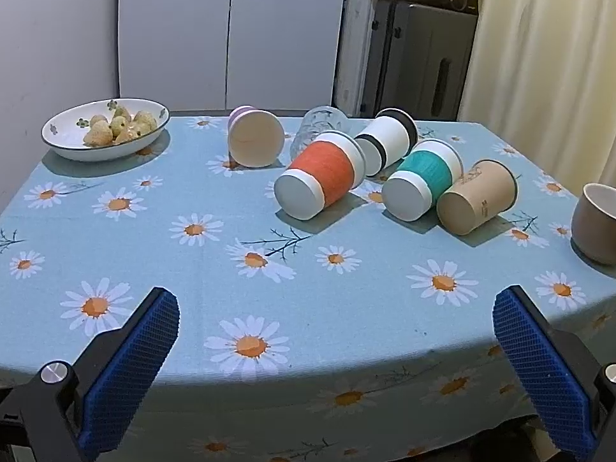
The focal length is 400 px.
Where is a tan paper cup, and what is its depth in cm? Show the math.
Pixel: (487, 188)
Edges: (462, 175), (489, 218)
Apparent size = sqrt((489 - 462)^2 + (218 - 175)^2) = 51 px
True size ≈ 5.6 cm
Depth = focal length * true size / apparent size = 400 * 5.6 / 51 = 43.9 cm
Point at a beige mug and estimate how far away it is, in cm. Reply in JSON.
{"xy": [611, 223], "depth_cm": 35.8}
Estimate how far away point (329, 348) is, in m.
0.27
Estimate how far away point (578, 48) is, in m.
1.00
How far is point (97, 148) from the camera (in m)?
0.43
